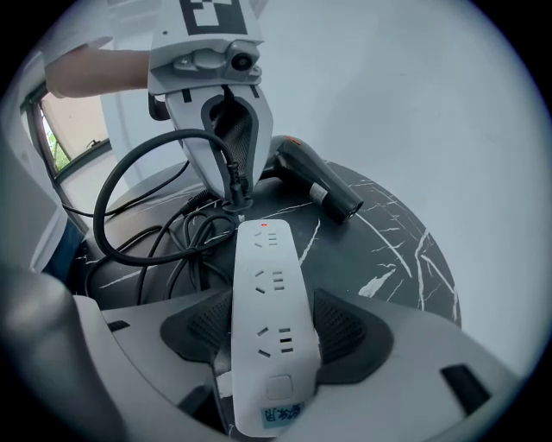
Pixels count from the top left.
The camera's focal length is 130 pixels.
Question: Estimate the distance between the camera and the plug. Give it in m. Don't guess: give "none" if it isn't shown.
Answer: 0.114

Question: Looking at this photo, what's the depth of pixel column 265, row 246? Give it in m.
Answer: 0.117

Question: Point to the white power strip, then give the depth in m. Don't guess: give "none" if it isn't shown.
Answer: column 269, row 319, 0.074 m

